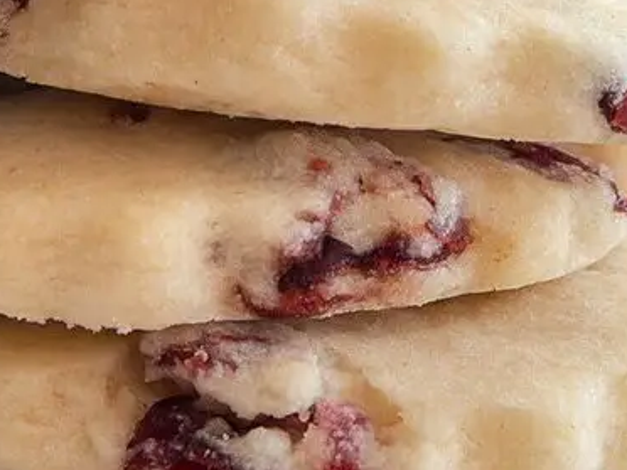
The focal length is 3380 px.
The z-distance from the camera to the dried cranberry piece at (341,260) is 22 centimetres.
